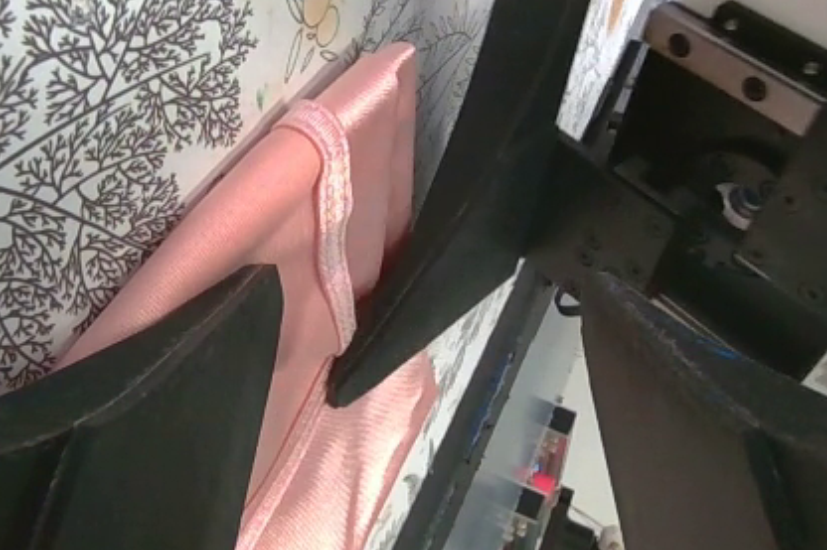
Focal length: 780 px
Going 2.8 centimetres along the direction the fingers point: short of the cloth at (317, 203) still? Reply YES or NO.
NO.
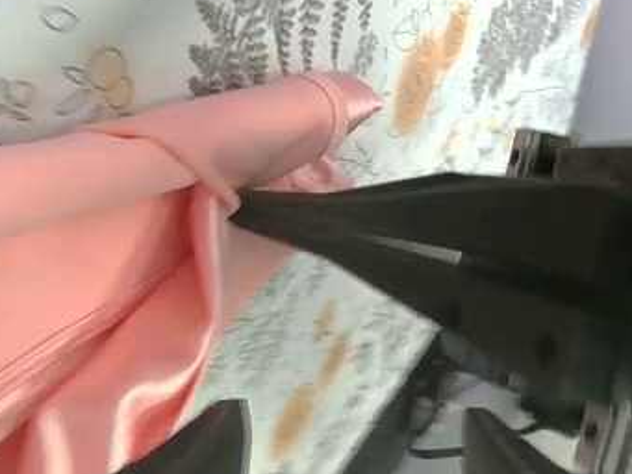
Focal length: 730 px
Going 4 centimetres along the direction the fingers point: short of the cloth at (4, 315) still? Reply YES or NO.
NO.
